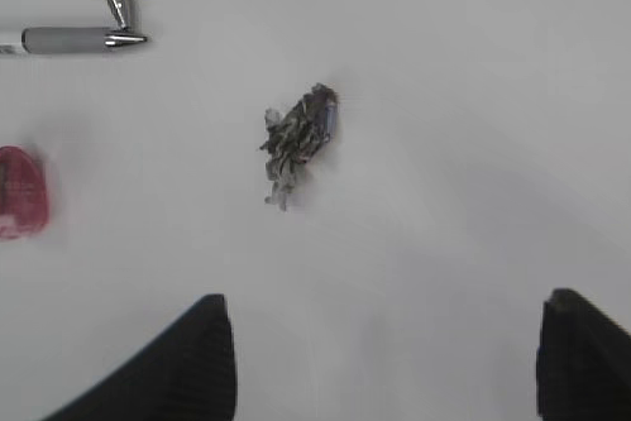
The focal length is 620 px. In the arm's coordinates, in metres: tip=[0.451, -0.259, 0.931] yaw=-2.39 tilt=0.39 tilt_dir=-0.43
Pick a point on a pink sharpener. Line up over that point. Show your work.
Pink sharpener: pixel (13, 192)
Where the gripper would land: (428, 213)
Offset right in the image ≈ -0.182 m
Offset up in the image ≈ 0.009 m
Image right, in the arm's axes = (cos(yaw), sin(yaw)) = (cos(-2.39), sin(-2.39)) = (-0.731, -0.683)
Image up, in the arm's axes = (-sin(yaw), cos(yaw)) = (0.683, -0.731)
Move = offset right · image right + offset up · image up = -0.182 · (-0.731, -0.683) + 0.009 · (0.683, -0.731) = (0.139, 0.118) m
Goal = tip + move = (0.451, -0.259) + (0.139, 0.118) = (0.590, -0.141) m
Length of the move = √(0.139² + 0.118²) = 0.182 m
Lined up already (within 0.02 m)? 0.182 ≥ 0.02, so no
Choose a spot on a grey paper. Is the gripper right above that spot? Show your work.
Grey paper: pixel (296, 142)
Where the gripper would land: (428, 213)
Offset right in the image ≈ -0.056 m
Offset up in the image ≈ 0.031 m
Image right, in the arm's axes = (cos(yaw), sin(yaw)) = (cos(-2.39), sin(-2.39)) = (-0.731, -0.683)
Image up, in the arm's axes = (-sin(yaw), cos(yaw)) = (0.683, -0.731)
Move = offset right · image right + offset up · image up = -0.056 · (-0.731, -0.683) + 0.031 · (0.683, -0.731) = (0.062, 0.016) m
Goal = tip + move = (0.451, -0.259) + (0.062, 0.016) = (0.513, -0.243) m
Length of the move = √(0.062² + 0.016²) = 0.064 m
Lined up (within 0.02 m)? 0.064 ≥ 0.02, so no
